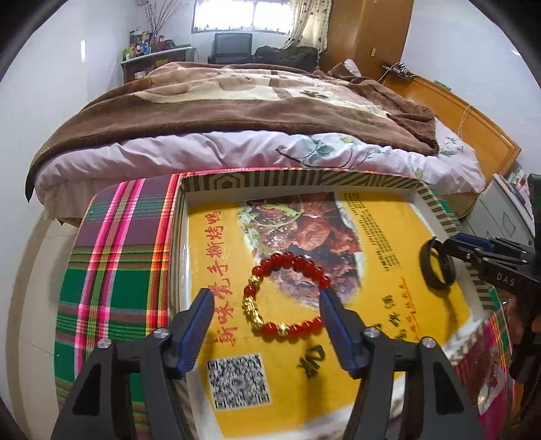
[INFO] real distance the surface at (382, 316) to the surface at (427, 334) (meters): 0.06
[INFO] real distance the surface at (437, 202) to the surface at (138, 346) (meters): 0.35
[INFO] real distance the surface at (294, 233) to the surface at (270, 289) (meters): 0.06
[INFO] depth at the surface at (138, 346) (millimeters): 66
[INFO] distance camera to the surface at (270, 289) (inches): 6
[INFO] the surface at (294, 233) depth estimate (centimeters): 20
